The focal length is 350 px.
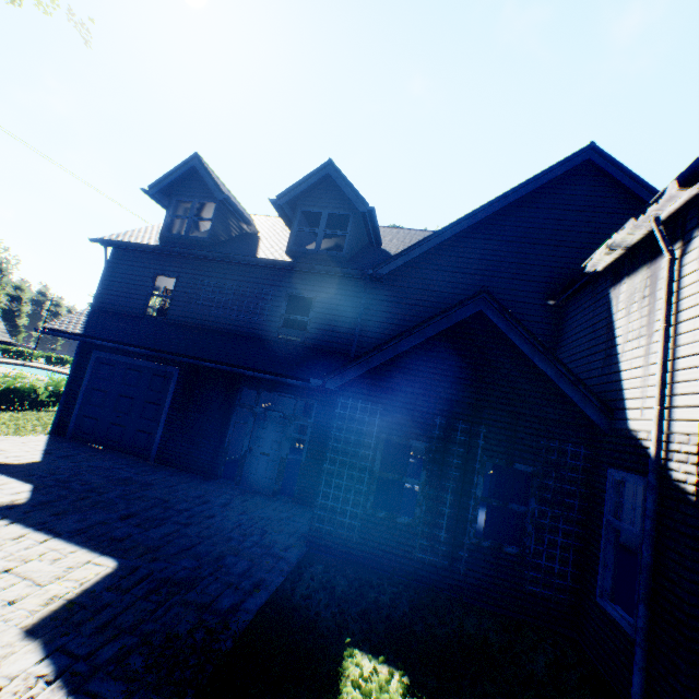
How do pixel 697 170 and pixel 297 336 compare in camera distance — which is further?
pixel 297 336

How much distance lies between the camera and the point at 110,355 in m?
11.9

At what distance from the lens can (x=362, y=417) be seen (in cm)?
743

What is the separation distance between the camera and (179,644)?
4.07 m

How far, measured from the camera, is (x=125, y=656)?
3.79 meters

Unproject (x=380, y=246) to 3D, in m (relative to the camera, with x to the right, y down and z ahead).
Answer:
(1.14, -3.78, 12.81)

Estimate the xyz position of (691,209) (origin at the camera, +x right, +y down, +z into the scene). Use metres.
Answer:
(4.85, -1.99, 4.95)

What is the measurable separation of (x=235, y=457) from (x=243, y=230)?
8974 mm

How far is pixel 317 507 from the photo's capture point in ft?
23.8

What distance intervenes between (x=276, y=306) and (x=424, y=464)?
668 cm

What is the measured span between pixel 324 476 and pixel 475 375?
3.77 metres

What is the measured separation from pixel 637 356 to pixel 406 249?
612cm

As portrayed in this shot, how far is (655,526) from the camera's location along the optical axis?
457 cm

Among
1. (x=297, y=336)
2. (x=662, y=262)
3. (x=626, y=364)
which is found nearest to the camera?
(x=662, y=262)

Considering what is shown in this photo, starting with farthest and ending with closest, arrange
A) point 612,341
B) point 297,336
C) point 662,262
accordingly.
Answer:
1. point 297,336
2. point 612,341
3. point 662,262

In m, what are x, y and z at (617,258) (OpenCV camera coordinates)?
(5.12, -1.74, 6.68)

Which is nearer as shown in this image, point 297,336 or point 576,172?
point 576,172

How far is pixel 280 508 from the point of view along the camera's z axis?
912cm

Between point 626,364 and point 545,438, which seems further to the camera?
point 545,438

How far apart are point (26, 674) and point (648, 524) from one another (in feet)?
23.6

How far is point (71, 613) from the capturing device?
422cm

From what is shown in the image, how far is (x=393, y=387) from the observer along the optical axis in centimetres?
742

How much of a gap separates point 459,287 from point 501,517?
5.99m
